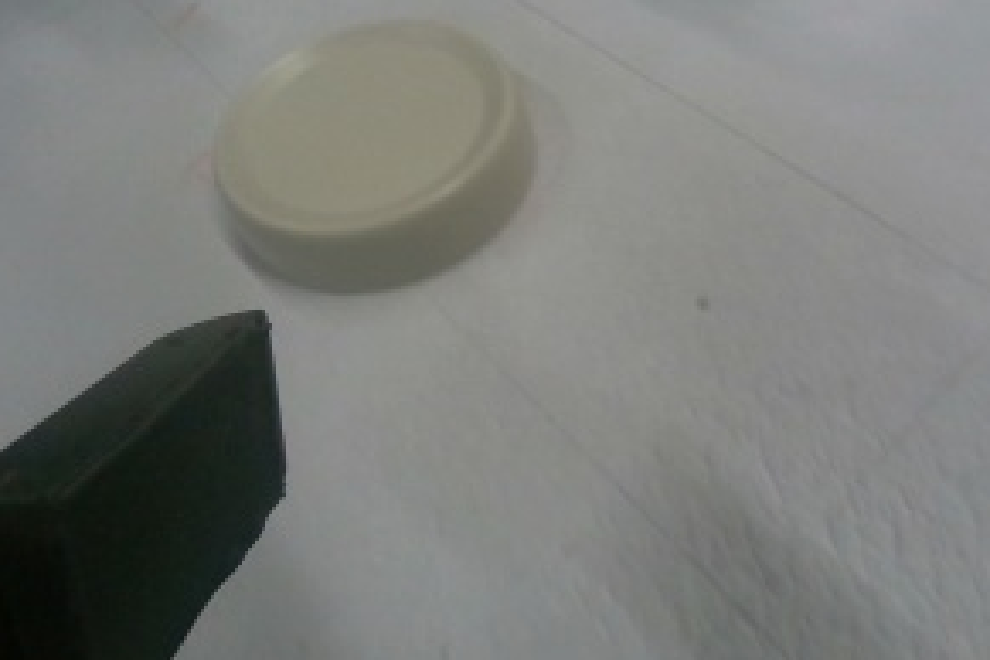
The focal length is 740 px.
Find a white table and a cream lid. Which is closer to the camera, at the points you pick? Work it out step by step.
White table: pixel (811, 392), depth ≈ 16.1 cm
Cream lid: pixel (369, 154), depth ≈ 19.0 cm
Compare the depths: 16.1 < 19.0
Closer to the camera: white table
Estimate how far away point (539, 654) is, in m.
0.139
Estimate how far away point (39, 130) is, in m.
0.235
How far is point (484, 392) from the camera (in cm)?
16.9
